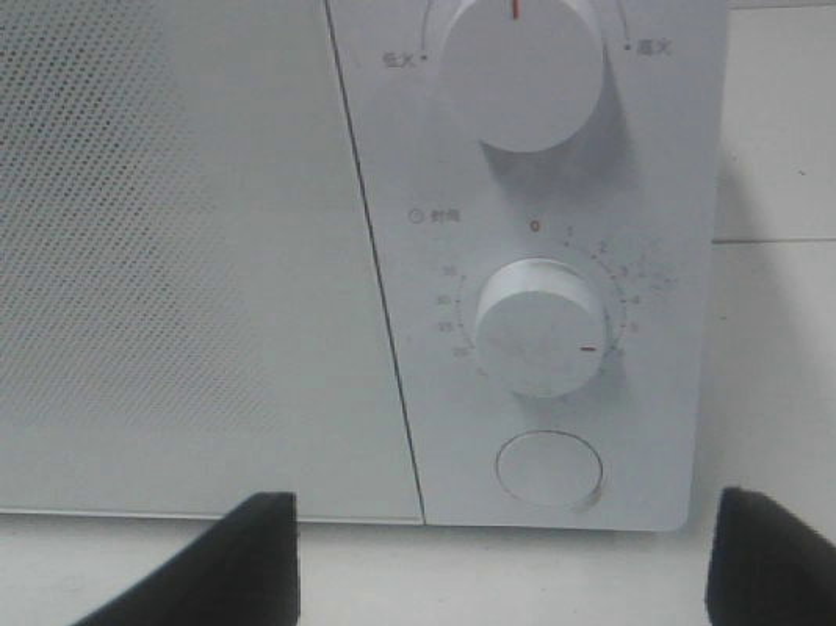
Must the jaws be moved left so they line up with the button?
no

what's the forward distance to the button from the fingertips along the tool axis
13.3 cm

